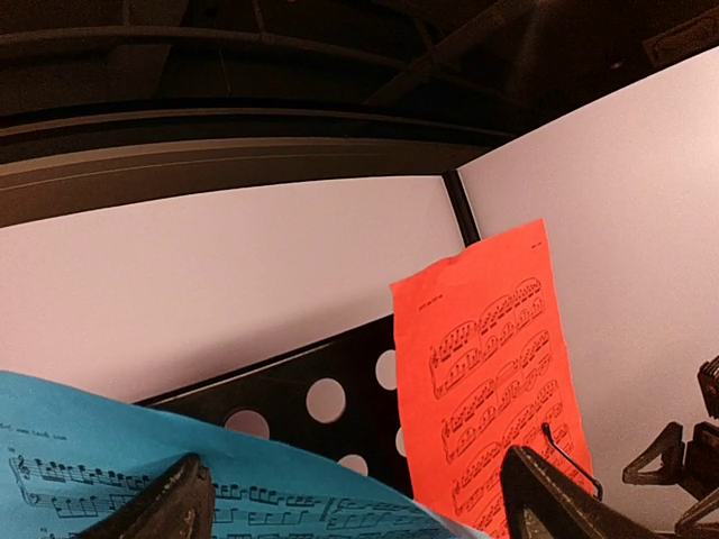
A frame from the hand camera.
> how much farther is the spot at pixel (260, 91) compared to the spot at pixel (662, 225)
79.8in
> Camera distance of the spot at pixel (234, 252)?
21.4in
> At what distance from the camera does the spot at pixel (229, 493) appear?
3.8in
